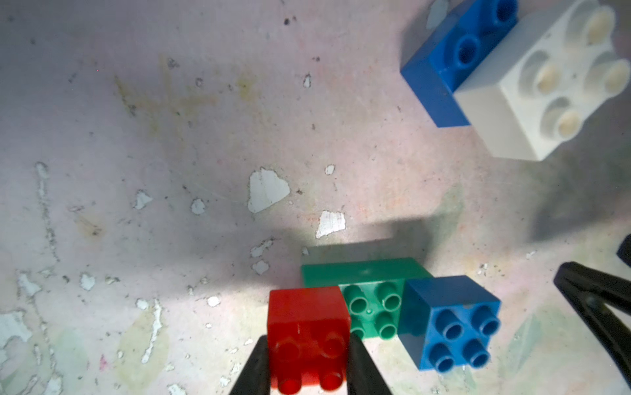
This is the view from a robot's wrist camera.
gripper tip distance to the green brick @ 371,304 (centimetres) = 3.2
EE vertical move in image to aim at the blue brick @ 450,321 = up
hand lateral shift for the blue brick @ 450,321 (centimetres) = right by 5.5
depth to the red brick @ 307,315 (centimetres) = 8.2
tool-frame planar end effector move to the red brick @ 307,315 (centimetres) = left by 0.1, up by 1.9
